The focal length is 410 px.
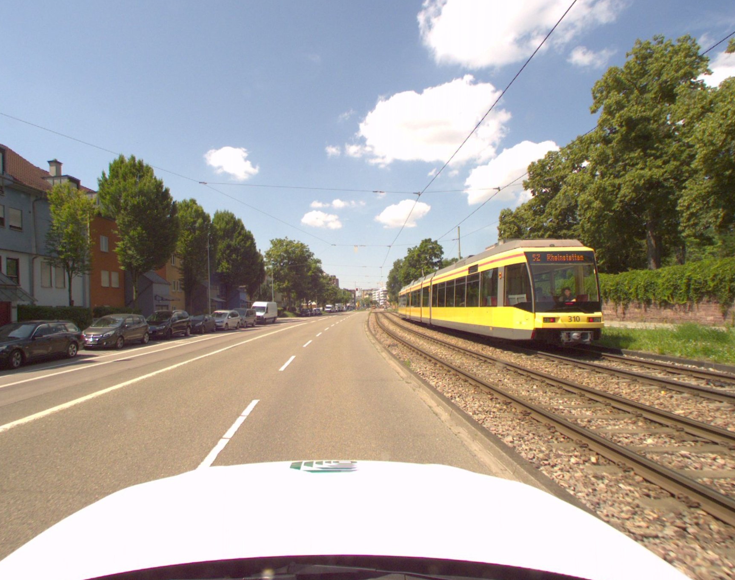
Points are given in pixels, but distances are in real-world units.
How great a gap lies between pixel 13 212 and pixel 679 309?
34697 millimetres

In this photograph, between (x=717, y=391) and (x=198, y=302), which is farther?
(x=198, y=302)

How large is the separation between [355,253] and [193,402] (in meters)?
24.6

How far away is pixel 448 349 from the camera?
50.0 feet

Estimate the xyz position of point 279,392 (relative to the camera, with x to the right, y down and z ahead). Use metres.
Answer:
(-1.62, 1.81, 7.21)

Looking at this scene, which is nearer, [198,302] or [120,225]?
[120,225]

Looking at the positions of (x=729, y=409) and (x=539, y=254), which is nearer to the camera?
(x=729, y=409)

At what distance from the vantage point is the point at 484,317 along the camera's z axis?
15097 mm

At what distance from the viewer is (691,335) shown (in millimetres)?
11986

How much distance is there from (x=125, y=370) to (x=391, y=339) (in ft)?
38.3

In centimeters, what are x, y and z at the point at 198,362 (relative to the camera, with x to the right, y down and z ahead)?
(-487, 204, 1122)

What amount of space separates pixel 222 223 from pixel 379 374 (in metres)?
44.3

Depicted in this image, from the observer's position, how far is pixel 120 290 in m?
31.7

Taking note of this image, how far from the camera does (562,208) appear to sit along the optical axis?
38367 mm

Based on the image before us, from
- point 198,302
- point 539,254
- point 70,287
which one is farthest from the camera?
point 198,302

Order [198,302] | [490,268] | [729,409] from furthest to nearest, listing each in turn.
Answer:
[198,302] → [490,268] → [729,409]

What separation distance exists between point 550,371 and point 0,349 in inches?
611

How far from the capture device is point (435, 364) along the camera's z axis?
11.0 m

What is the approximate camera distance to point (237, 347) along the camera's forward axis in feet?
51.4

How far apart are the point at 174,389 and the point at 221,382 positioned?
1.01 m

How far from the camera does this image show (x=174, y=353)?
14.4 m

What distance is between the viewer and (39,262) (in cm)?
2267

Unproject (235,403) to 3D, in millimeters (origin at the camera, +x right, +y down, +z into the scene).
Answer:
(-2118, 1783, 6278)
